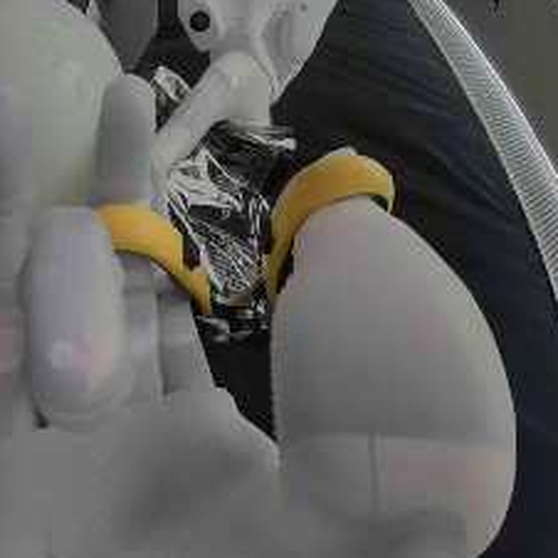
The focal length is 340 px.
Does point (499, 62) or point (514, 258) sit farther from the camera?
Point (499, 62).
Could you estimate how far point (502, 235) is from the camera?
Approximately 1.37m.
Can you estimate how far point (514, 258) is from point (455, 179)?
Approximately 0.40m.
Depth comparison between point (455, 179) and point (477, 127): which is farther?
Point (477, 127).
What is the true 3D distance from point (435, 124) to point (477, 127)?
Approximately 0.39m.
